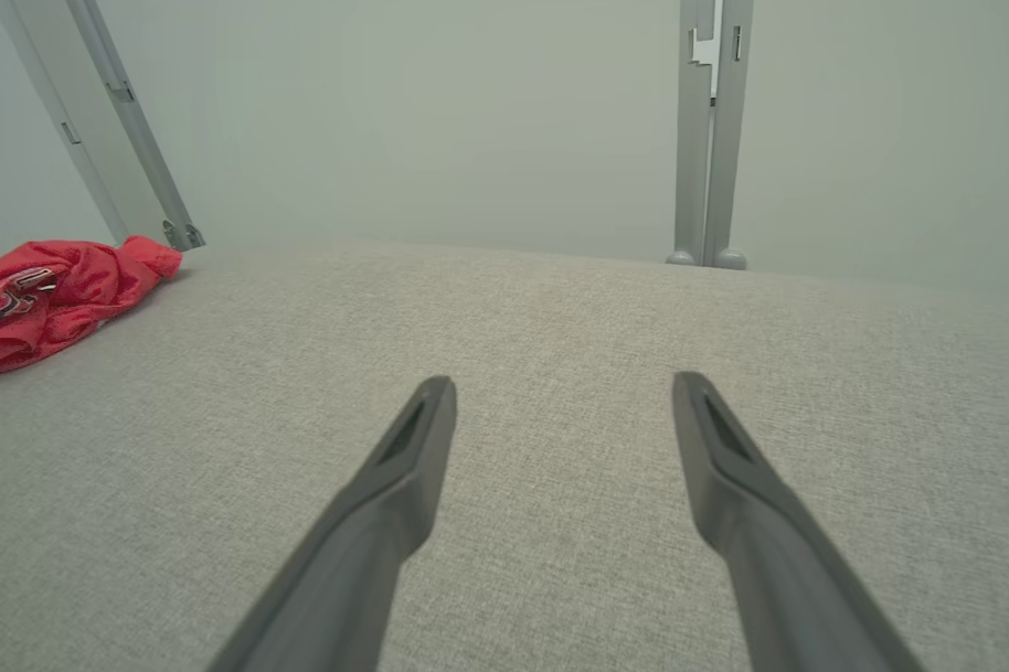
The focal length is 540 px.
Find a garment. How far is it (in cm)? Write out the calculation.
Position in the image: (21, 307)
Endpoints: (18, 247), (65, 347)
Apparent size = sqrt((65 - 18)**2 + (347 - 247)**2) = 110 px
Physical size ~ 8.4 cm
Distance = focal length * physical size / apparent size = 540 * 8.4 / 110 = 41.2 cm
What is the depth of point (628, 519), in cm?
21.9
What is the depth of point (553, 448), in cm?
25.5
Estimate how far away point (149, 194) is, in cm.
103.6
